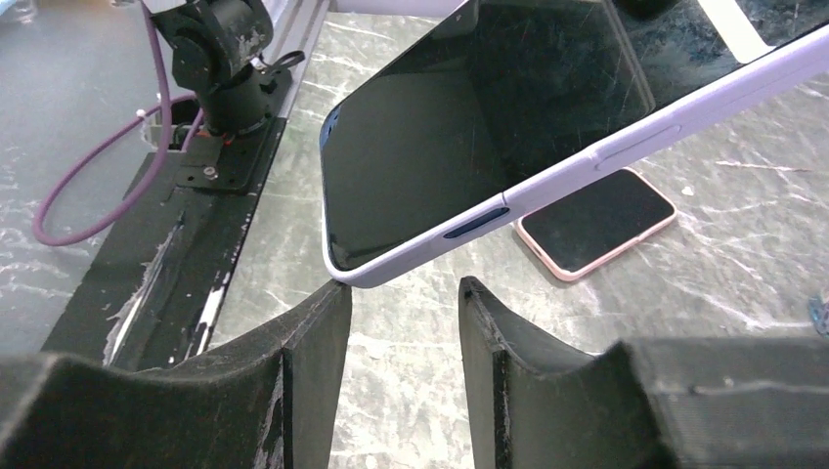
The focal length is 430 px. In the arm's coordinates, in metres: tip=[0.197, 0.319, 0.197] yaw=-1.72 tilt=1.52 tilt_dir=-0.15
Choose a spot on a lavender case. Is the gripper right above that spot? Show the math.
Lavender case: pixel (685, 118)
Where the gripper would land: (405, 285)
Offset right in the picture ≈ 0.055 m
Offset up in the picture ≈ -0.005 m (as if seen from straight overhead; perspective puts the point's pixel above the landing spot)
Picture right, in the arm's axes = (cos(yaw), sin(yaw)) = (cos(-1.72), sin(-1.72)) = (-0.149, -0.989)
Picture up, in the arm's axes = (-sin(yaw), cos(yaw)) = (0.989, -0.149)
Move = offset right * picture right + offset up * picture up = 0.055 * (-0.149, -0.989) + (-0.005) * (0.989, -0.149) = (-0.013, -0.054) m
New position = tip + move = (0.197, 0.319) + (-0.013, -0.054) = (0.184, 0.265) m
Distance to move = sqrt((-0.013)^2 + (-0.054)^2) = 0.056 m
Lined up (within 0.02 m)? 0.056 >= 0.02, so no
